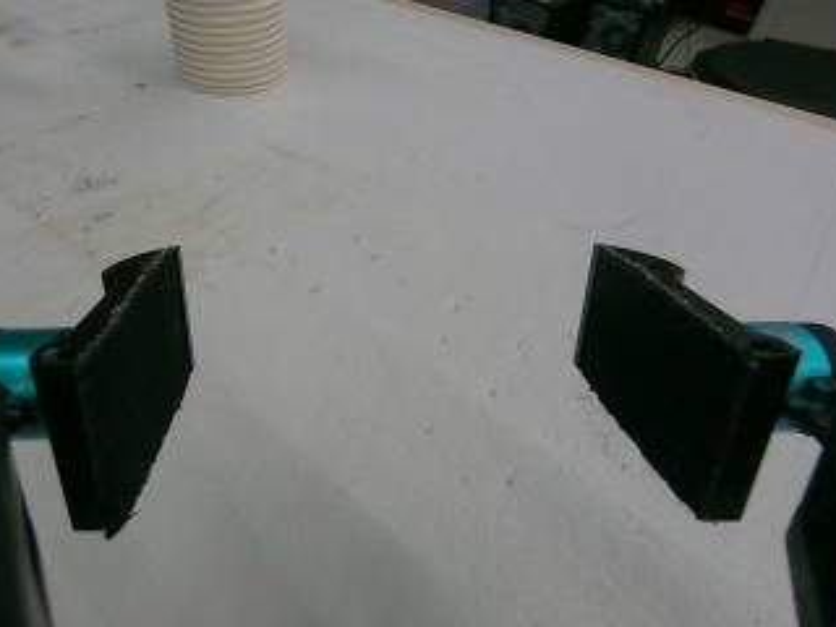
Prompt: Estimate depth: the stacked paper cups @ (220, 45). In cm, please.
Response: 33.7

